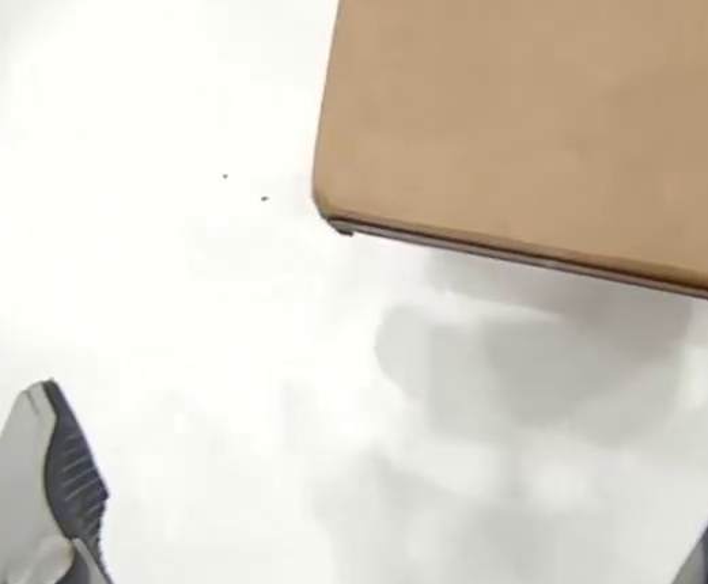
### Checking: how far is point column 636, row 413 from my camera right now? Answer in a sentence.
Judging by eye, point column 636, row 413 is 16.8 cm from the camera.

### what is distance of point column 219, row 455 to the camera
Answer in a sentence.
Looking through the camera, point column 219, row 455 is about 21.9 cm away.

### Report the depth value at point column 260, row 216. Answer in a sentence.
Judging by eye, point column 260, row 216 is 21.3 cm from the camera.

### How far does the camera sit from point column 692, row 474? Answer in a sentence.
In this image, the depth of point column 692, row 474 is roughly 16.2 cm.

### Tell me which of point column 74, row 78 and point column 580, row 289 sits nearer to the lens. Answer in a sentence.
Between point column 580, row 289 and point column 74, row 78, the nearer to the camera turns out to be point column 580, row 289.

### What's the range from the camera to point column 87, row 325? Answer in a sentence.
The range from the camera to point column 87, row 325 is 23.9 cm.

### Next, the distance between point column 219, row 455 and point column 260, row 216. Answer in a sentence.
Going straight from point column 219, row 455 to point column 260, row 216 covers 8.0 cm.

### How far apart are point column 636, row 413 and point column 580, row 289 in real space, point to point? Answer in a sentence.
A straight line from point column 636, row 413 to point column 580, row 289 would be 3.7 cm long.

